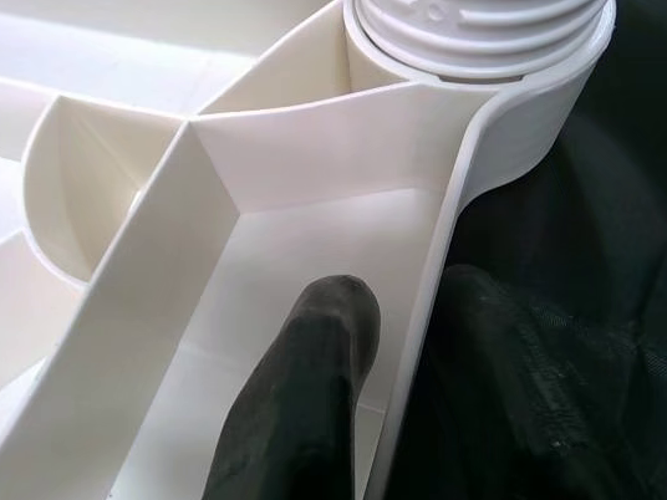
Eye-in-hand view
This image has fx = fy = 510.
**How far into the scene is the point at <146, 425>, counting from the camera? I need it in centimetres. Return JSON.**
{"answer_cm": 12.1}

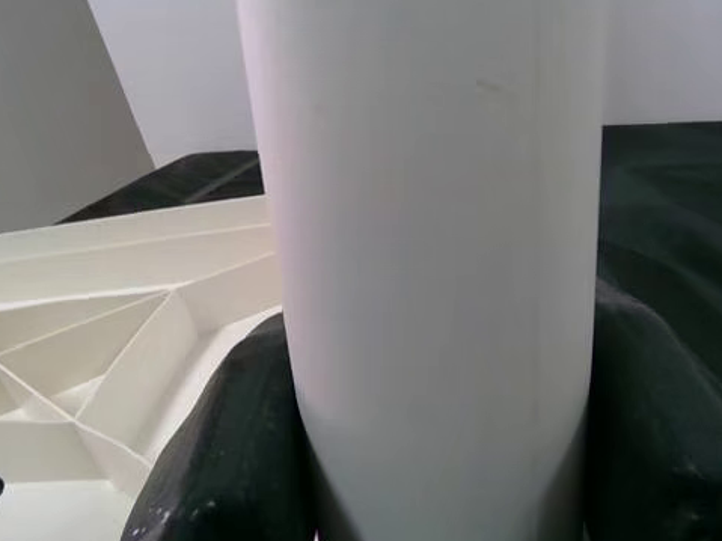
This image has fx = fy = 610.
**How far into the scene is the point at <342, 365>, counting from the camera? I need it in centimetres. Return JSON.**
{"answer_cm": 6.2}

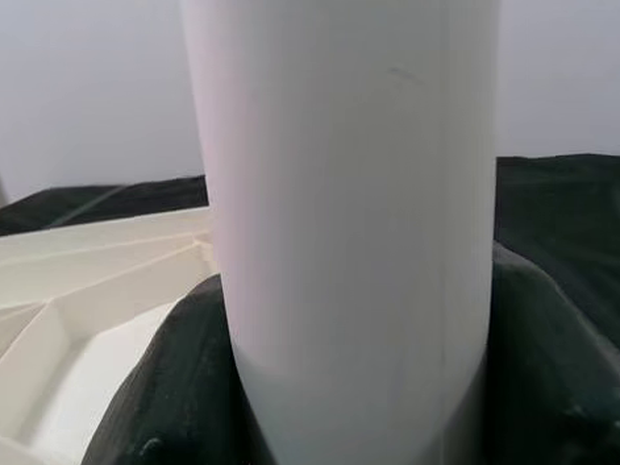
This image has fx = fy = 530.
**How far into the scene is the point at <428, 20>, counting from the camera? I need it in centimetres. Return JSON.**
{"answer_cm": 5.4}

